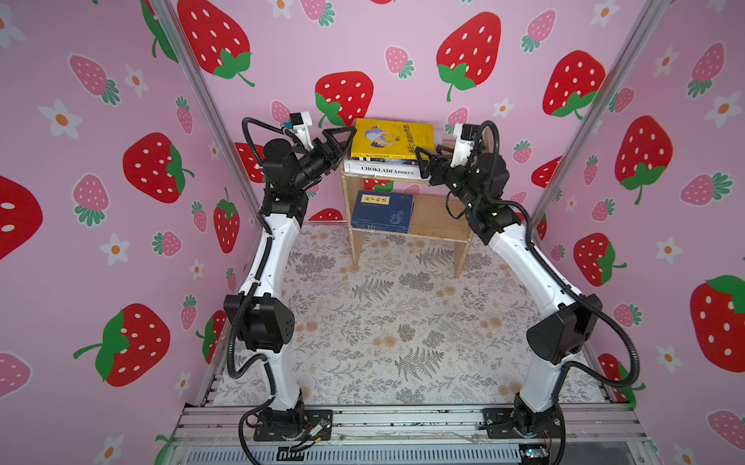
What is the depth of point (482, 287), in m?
1.040
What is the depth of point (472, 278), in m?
1.067
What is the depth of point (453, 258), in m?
1.126
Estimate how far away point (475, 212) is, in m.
0.589
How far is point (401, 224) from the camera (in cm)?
88.9
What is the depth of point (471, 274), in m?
1.076
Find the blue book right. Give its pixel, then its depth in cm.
(388, 212), 91.4 cm
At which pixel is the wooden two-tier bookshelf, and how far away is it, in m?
(436, 221), 0.950 m
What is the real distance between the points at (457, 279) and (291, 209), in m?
0.689
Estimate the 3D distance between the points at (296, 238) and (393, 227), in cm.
50.4
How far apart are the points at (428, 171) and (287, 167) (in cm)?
30.7
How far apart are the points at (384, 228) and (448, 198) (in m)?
0.258
